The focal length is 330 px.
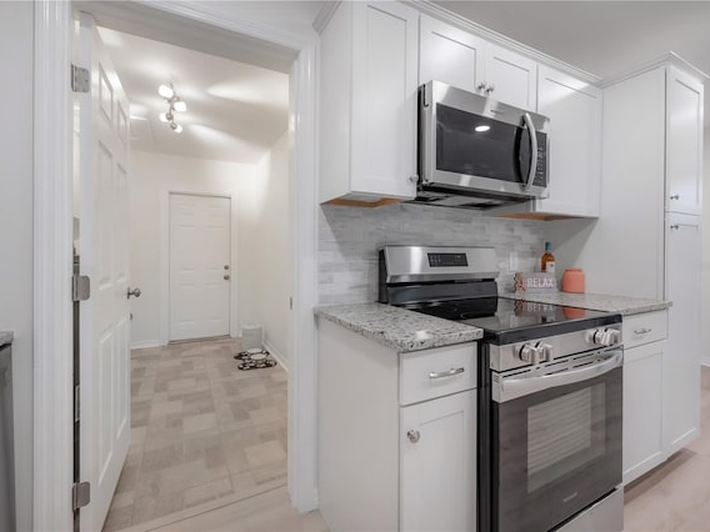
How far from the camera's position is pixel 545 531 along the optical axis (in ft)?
3.87

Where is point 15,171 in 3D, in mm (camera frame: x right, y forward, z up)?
(-1107, 1037, 307)

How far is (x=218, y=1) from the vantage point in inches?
50.7

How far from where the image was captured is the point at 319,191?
4.93 ft

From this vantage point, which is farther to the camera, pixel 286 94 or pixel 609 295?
pixel 286 94

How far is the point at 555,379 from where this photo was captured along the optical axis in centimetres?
118

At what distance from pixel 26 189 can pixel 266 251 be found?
109 inches

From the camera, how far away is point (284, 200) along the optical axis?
3260 mm

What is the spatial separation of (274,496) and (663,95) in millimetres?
2858

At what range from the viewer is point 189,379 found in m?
3.00

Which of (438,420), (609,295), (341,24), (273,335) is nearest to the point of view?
(438,420)

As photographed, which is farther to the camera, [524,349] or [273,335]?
[273,335]

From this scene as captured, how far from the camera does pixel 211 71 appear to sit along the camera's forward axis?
229cm

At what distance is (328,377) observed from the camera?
1423mm

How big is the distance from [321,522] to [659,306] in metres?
1.92

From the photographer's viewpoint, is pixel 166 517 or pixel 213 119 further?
pixel 213 119

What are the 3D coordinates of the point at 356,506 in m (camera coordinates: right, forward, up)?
(0.00, 1.19, -0.87)

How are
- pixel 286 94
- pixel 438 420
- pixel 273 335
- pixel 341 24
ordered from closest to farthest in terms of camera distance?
pixel 438 420 → pixel 341 24 → pixel 286 94 → pixel 273 335

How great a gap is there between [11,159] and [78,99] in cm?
30

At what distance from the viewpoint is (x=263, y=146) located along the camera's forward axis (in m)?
3.79

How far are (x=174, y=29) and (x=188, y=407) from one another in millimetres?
2373

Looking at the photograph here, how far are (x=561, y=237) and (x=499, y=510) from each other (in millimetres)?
1794

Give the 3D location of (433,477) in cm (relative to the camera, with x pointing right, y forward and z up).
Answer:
(23, 101, -64)
